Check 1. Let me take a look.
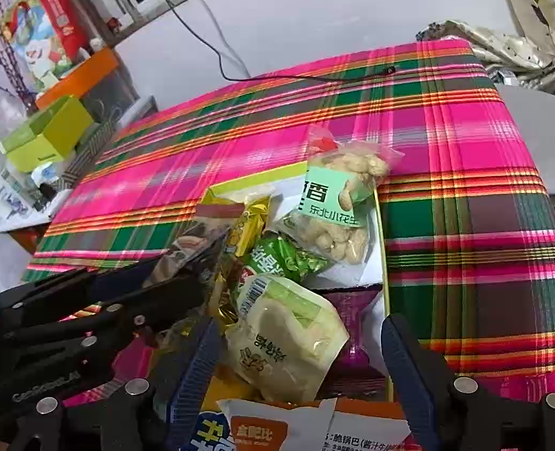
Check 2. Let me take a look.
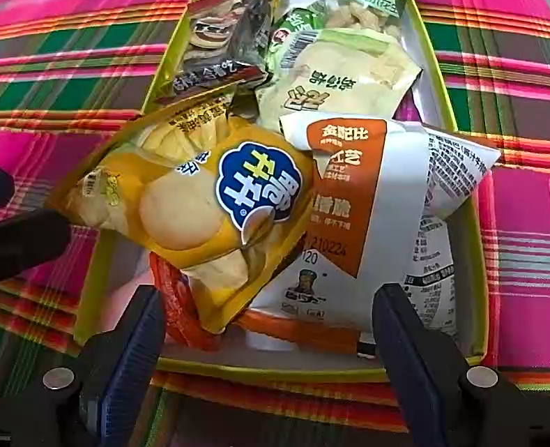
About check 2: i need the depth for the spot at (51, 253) around 13.1cm
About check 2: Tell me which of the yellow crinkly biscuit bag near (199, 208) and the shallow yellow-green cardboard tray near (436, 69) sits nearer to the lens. the yellow crinkly biscuit bag
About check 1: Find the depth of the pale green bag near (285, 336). around 14.9cm
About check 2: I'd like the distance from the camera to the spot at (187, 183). around 14.6cm
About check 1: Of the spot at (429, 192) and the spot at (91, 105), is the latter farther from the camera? yes
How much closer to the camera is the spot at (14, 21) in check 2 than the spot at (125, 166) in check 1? 15.1cm
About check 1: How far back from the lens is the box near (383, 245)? around 18.5cm
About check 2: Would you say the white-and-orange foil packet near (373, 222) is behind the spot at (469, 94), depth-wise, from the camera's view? no
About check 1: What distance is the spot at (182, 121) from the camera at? around 56.8cm
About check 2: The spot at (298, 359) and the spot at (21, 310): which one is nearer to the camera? the spot at (298, 359)
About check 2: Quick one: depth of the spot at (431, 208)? around 14.5cm
